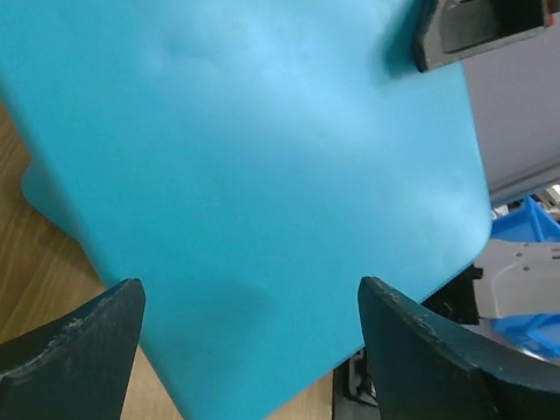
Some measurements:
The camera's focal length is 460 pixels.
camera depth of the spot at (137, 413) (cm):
31
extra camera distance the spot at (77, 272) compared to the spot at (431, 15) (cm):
14
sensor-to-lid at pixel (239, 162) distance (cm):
16
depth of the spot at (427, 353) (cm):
9
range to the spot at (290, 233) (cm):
18
